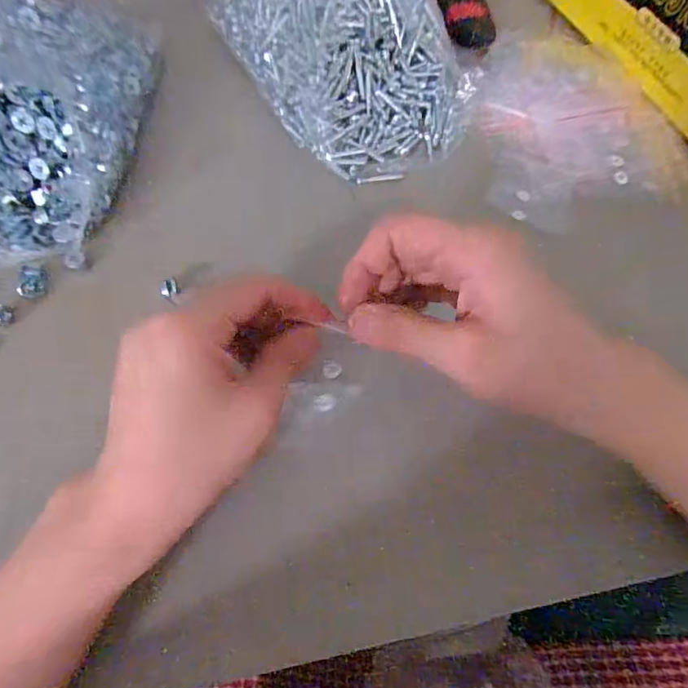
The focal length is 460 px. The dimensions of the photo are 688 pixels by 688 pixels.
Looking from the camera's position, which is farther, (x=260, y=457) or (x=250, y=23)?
(x=250, y=23)

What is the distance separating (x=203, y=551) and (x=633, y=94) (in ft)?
1.56

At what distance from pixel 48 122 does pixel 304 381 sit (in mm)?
263

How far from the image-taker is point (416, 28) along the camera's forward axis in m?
0.40

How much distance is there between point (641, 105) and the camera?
1.333 feet

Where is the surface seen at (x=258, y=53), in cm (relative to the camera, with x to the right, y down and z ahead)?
(-7.1, -23.0, 38.8)

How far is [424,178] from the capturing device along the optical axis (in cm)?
37.2

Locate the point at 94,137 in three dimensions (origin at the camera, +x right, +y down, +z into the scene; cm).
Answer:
(-17.6, -14.2, 32.7)

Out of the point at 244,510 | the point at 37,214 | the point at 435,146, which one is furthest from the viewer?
the point at 435,146

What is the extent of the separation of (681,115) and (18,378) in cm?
54.3

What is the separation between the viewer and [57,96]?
330 mm

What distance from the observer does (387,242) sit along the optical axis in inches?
8.66

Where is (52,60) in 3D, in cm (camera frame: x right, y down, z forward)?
(-20.9, -19.9, 33.7)

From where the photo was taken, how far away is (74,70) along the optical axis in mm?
337

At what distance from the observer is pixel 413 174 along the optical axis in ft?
1.22

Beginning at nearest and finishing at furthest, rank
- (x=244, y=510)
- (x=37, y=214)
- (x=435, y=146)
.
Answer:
1. (x=244, y=510)
2. (x=37, y=214)
3. (x=435, y=146)

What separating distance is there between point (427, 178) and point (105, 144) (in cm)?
23.6

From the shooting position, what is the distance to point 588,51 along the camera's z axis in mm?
436

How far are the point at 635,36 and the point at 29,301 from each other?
518mm

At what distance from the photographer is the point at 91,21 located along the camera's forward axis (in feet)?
1.18

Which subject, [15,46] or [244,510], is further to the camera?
[15,46]

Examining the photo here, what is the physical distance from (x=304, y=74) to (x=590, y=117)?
23.4 cm

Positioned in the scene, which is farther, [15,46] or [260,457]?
[15,46]
